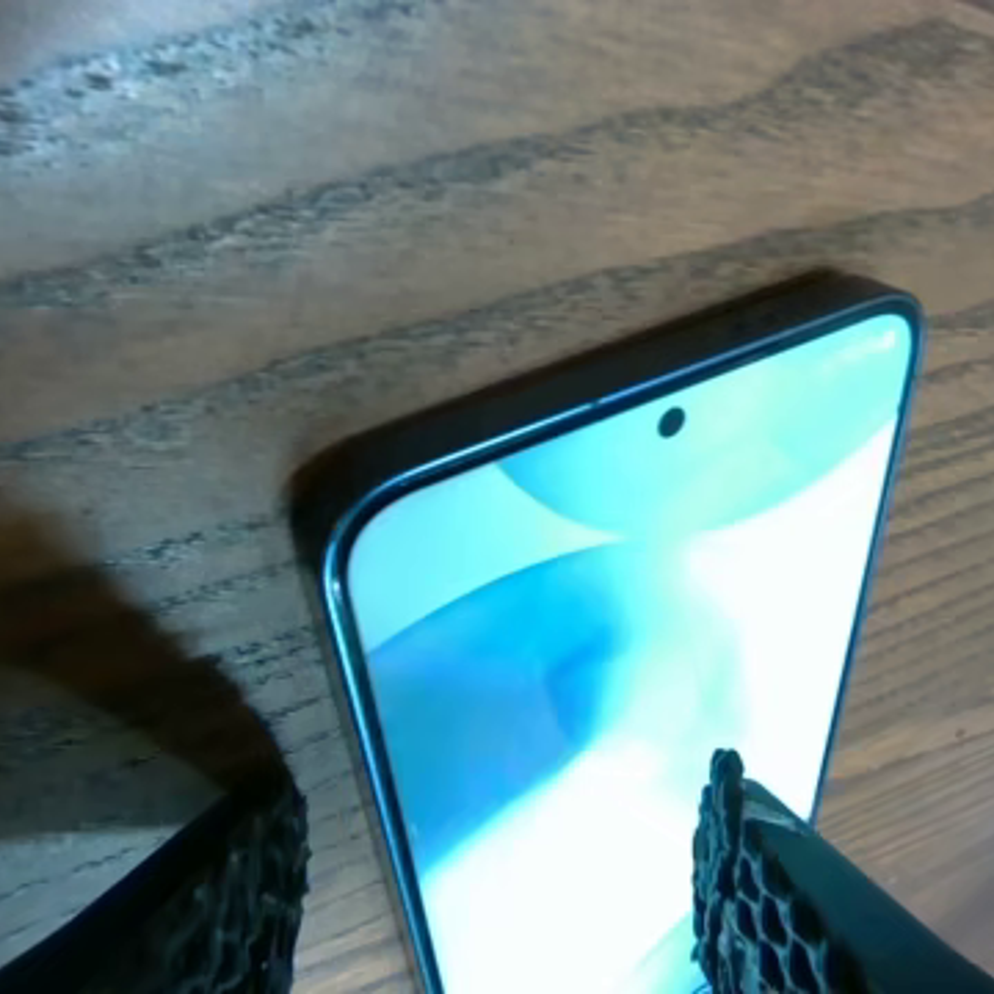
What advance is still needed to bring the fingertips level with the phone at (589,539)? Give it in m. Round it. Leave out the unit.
0.01
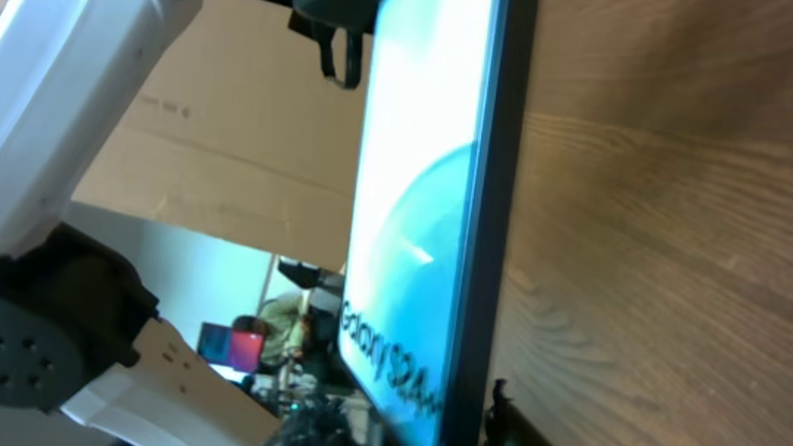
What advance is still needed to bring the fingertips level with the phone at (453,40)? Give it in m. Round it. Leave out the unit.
0.02
